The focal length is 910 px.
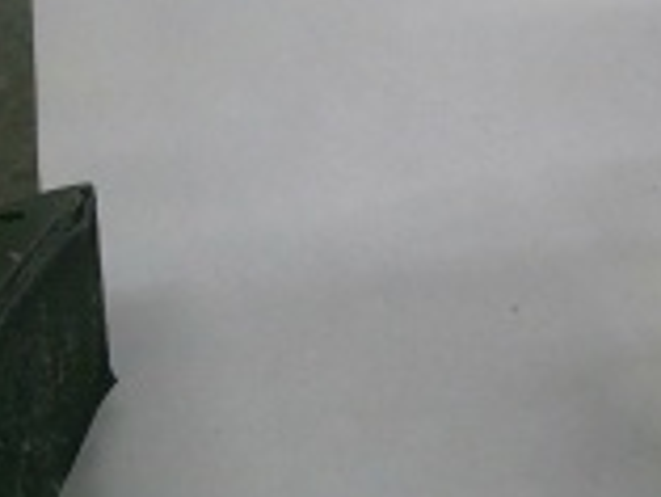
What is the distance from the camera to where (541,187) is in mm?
125

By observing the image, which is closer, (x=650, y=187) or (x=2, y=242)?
(x=2, y=242)

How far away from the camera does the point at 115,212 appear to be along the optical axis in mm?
102

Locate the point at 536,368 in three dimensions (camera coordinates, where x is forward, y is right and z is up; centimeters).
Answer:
(11.0, 2.5, -1.4)

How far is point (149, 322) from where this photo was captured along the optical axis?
0.097m

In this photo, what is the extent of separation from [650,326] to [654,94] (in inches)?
1.54

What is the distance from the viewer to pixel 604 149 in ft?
0.419

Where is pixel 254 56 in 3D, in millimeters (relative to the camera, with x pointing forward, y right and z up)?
(130, -11, 27)

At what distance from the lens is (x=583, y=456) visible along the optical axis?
111mm

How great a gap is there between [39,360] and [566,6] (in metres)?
0.095

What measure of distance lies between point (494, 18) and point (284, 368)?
2.56 inches

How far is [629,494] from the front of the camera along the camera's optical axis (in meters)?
0.109

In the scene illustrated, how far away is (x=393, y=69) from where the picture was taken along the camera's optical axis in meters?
0.131

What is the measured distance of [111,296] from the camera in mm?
98

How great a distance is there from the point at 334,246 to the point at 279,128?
0.75 inches

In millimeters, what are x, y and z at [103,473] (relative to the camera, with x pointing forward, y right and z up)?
(91, -23, -22)

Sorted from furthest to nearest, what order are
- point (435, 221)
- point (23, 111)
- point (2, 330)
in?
point (23, 111) > point (435, 221) > point (2, 330)

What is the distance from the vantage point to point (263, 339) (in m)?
0.102

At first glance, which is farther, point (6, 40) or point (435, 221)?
point (6, 40)

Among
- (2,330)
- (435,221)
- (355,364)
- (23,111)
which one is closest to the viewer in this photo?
(2,330)

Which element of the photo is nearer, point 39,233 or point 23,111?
point 39,233

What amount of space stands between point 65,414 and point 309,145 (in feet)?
0.180
